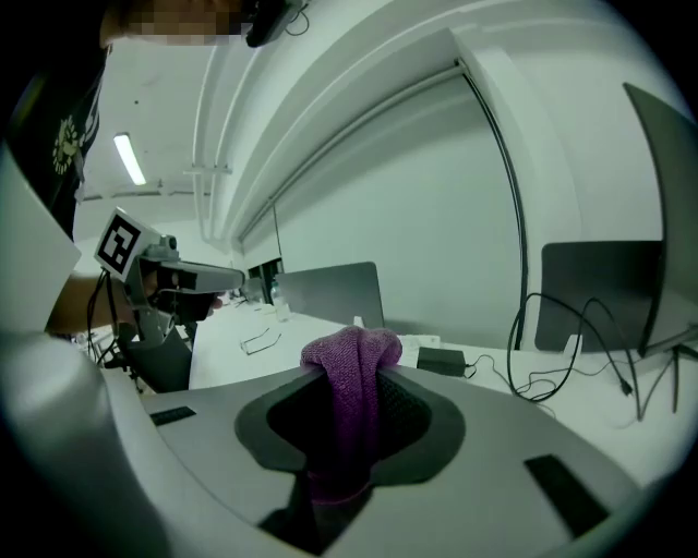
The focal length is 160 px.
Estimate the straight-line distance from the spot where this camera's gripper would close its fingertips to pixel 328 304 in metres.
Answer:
0.607

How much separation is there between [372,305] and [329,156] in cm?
94.7

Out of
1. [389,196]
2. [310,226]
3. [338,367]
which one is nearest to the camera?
[338,367]

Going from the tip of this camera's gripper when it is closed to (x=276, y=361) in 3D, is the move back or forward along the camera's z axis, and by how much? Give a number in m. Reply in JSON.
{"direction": "forward", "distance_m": 0.351}

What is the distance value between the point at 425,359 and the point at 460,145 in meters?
0.729

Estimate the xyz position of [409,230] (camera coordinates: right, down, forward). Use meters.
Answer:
(0.247, -0.207, 0.679)

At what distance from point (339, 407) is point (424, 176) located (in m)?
0.763

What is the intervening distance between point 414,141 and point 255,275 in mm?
2730

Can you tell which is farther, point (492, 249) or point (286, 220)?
point (286, 220)

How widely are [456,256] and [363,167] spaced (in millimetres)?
627

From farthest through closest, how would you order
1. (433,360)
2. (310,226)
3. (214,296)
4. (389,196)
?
(310,226), (389,196), (433,360), (214,296)

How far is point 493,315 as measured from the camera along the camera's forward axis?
507 millimetres

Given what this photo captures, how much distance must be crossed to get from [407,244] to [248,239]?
8.205ft

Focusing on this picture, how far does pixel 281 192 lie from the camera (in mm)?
1324

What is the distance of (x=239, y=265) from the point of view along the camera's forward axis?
101.24 inches

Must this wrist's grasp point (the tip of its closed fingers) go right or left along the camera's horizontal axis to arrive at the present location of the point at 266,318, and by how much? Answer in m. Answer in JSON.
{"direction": "left", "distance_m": 0.514}

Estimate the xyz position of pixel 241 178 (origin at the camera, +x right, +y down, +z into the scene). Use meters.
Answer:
(-1.053, -0.948, 1.244)

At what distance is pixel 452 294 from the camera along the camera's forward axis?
0.607 meters

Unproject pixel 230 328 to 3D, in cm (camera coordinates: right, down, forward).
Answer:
(-71.3, 29.6, 81.1)

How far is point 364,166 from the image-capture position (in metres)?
0.750

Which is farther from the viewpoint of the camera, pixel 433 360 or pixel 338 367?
pixel 433 360

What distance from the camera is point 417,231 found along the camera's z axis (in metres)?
0.657

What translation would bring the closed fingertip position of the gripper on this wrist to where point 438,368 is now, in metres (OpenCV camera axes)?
(0.166, 0.115, 0.155)

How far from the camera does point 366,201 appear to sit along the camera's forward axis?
2.591 feet

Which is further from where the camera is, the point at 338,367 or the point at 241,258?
the point at 241,258

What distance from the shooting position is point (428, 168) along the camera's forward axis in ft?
1.838

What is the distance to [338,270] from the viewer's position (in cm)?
61.5
